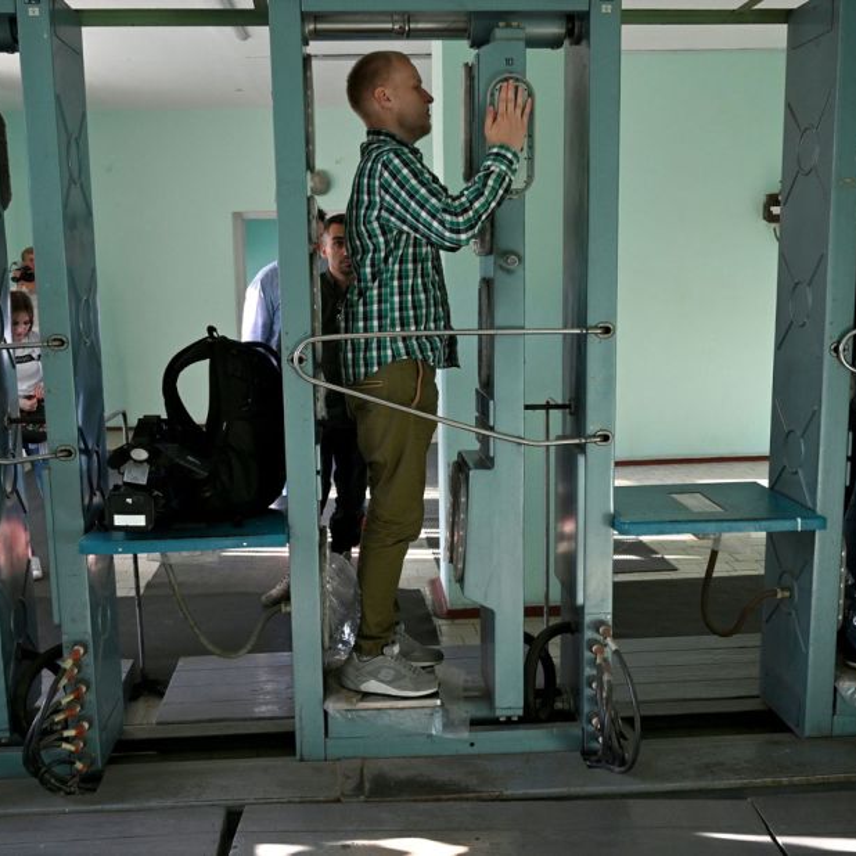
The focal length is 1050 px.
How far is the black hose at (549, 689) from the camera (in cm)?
327.3
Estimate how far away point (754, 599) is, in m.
3.428
